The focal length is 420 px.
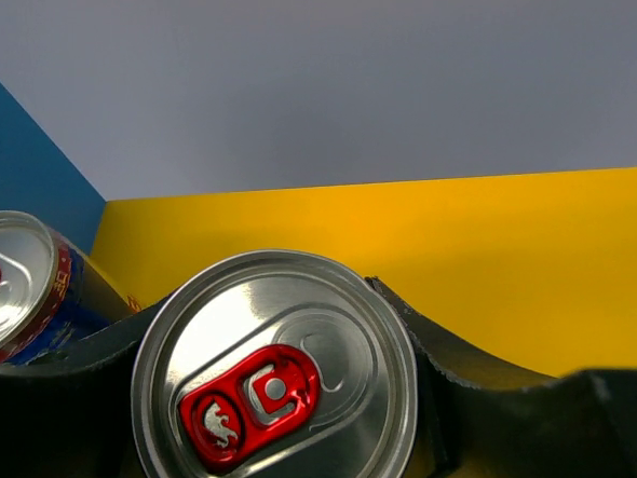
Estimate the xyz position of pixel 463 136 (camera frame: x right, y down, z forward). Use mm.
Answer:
(144, -102, 420)

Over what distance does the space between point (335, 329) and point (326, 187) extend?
0.212 meters

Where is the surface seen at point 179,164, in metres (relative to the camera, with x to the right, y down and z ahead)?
(-0.148, -0.079, 0.445)

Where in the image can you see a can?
(272,378)

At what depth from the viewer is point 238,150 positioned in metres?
0.431

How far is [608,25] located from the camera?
0.323 metres

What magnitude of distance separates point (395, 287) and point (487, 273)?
0.177ft

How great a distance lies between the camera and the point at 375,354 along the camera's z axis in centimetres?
8.3

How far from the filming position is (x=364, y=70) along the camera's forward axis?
35.5 cm

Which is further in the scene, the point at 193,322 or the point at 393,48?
the point at 393,48

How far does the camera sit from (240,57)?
13.48 inches

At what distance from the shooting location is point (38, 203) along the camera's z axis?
0.235 metres

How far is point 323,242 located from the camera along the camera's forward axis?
270mm

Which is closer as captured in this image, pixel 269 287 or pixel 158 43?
pixel 269 287

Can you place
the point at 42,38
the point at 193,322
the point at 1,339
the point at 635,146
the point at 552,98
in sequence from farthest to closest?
the point at 635,146 > the point at 552,98 > the point at 42,38 > the point at 1,339 > the point at 193,322

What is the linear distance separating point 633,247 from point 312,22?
26.2 cm

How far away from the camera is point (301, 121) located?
1.318 ft

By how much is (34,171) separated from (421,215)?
0.761 feet
